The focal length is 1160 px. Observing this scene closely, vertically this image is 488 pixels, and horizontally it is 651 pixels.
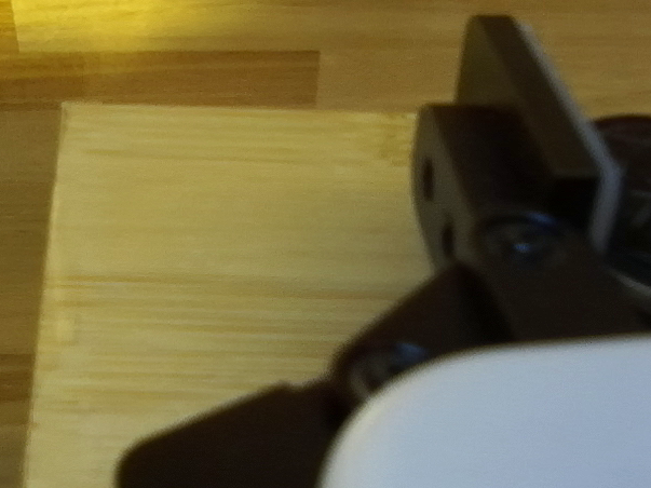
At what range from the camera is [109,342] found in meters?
0.16

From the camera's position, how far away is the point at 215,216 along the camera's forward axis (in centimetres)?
17.6

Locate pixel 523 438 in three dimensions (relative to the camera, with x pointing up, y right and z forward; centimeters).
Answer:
(-1.2, 1.2, 7.5)

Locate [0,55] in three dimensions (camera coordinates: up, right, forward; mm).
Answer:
(48, -83, 280)

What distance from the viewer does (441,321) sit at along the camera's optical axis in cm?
11.1

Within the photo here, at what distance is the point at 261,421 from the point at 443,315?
2.1 cm

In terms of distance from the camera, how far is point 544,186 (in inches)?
4.79

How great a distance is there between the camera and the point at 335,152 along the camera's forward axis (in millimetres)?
189

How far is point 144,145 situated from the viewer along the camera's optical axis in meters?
0.18

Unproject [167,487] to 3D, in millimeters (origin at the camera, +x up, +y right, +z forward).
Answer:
(-20, -13, 96)

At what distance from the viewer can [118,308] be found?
16.3cm

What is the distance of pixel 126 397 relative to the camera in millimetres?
154

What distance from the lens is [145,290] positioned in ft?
0.54

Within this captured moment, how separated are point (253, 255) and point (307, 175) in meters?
0.02

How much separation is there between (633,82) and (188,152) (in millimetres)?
161
